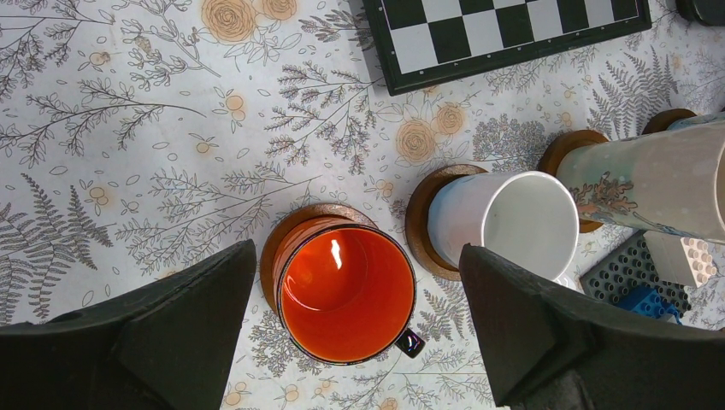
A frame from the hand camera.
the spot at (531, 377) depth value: 9.1 cm
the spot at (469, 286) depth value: 14.2 cm
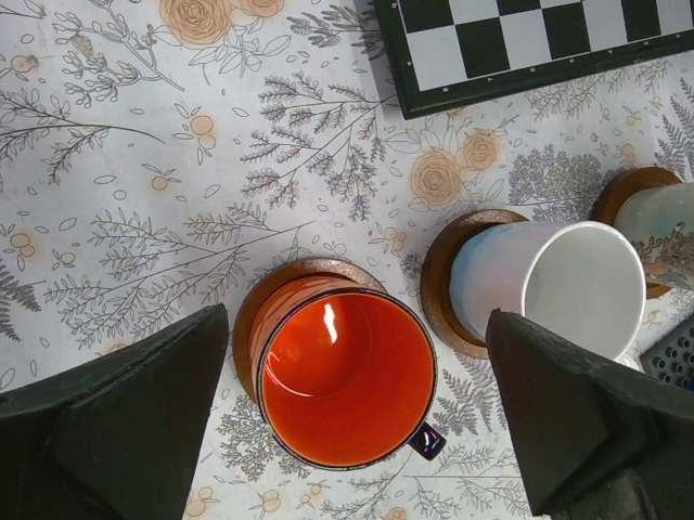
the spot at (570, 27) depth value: 32.5 cm
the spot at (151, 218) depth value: 27.6 cm
